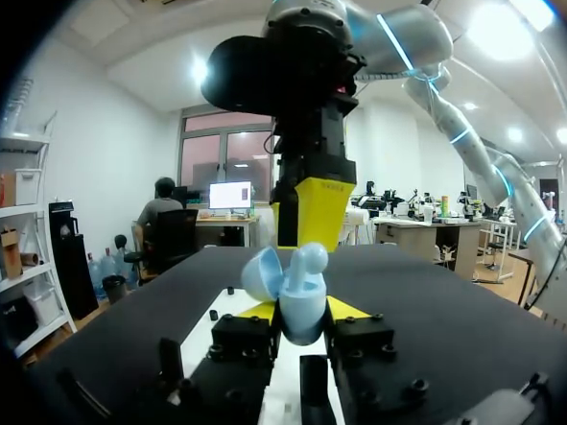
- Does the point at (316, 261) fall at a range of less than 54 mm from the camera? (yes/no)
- No
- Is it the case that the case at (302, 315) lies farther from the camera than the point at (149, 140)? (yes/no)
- No
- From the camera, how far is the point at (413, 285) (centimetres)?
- 30.6 cm
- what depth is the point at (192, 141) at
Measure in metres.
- 3.068 m
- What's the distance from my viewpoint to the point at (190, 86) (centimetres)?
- 212.3 cm
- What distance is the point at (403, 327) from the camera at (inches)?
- 7.5 in
